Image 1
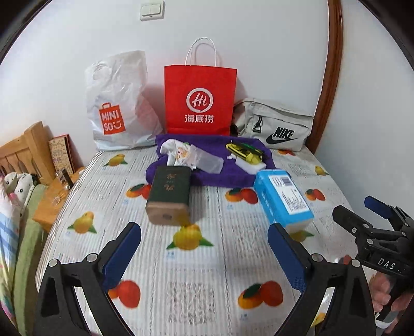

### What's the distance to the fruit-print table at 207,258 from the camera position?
That's 26.2 centimetres.

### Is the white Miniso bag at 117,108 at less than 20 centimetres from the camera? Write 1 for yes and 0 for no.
0

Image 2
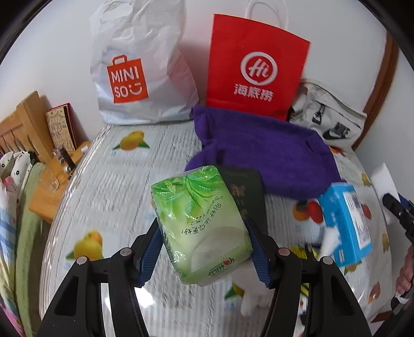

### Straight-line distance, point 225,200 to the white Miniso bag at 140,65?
I get 27.2 centimetres.

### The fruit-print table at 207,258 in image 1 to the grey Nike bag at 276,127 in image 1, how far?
It comes to 49.7 centimetres.

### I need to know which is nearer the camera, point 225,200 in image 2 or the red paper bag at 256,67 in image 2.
That would be point 225,200 in image 2.

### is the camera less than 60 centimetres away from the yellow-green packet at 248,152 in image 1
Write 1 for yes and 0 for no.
1

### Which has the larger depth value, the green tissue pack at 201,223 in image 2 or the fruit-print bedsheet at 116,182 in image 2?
The fruit-print bedsheet, it's more distant.

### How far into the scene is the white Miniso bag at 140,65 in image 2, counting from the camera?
Its depth is about 21.1 centimetres.

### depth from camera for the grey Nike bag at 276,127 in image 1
The camera is 51.8 centimetres from the grey Nike bag at 276,127 in image 1.

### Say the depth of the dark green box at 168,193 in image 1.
29.0 centimetres.

